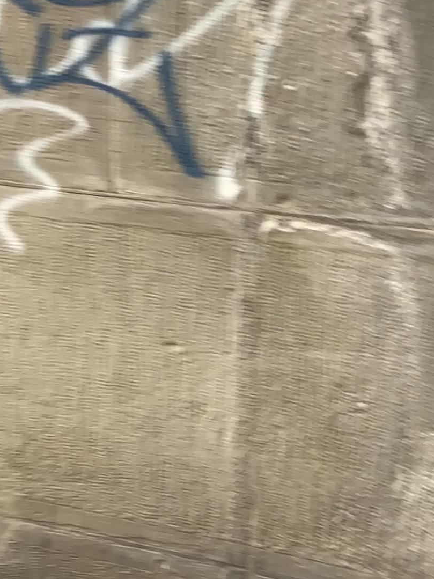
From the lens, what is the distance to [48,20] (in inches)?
76.2

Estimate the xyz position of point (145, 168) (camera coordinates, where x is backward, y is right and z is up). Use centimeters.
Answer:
(-194, -16, 27)

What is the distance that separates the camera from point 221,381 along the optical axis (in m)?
2.01

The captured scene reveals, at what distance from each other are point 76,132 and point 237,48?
43 centimetres

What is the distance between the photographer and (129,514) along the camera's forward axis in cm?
220

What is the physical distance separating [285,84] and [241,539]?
1092 mm

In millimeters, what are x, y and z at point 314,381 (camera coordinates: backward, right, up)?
(-1927, 220, -210)

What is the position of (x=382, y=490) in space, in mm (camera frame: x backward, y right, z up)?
(-1934, 378, -461)

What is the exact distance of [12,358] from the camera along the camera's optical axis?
7.24 ft

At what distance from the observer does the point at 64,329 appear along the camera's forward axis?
6.98 ft

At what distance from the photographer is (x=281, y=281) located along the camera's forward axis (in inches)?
74.6

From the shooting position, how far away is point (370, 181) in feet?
5.82

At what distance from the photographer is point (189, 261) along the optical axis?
196cm

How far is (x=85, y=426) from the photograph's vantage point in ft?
7.15
